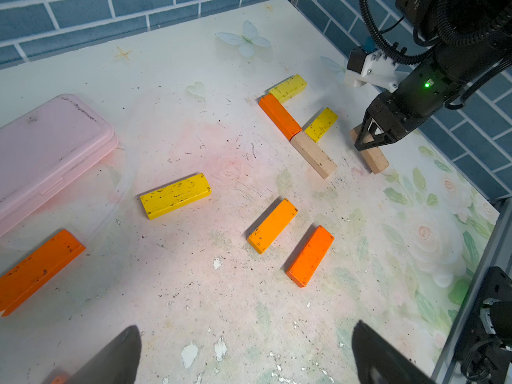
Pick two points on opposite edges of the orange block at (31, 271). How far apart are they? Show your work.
Physical size ≈ 3.2 cm
Opposite edges: (22, 260), (42, 285)
Apparent size = √((42 - 22)² + (285 - 260)²) = 32 px
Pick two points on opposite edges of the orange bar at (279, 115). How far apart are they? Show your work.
Physical size ≈ 8.7 cm
Opposite edges: (263, 96), (295, 134)
Apparent size = √((295 - 263)² + (134 - 96)²) = 50 px
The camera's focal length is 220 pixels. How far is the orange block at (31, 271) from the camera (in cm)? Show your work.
Depth = focal length × physical size / apparent size = 220 × 3.2 / 32 = 22.0 cm
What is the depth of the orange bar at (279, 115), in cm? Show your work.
Depth = focal length × physical size / apparent size = 220 × 8.7 / 50 = 38.3 cm
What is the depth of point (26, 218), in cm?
25.0
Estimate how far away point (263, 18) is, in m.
0.496
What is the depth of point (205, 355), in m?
0.246
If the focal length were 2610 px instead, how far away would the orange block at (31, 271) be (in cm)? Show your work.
Depth = focal length × physical size / apparent size = 2610 × 3.2 / 32 = 261.0 cm
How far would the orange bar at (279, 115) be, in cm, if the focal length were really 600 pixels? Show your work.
Depth = focal length × physical size / apparent size = 600 × 8.7 / 50 = 104.4 cm
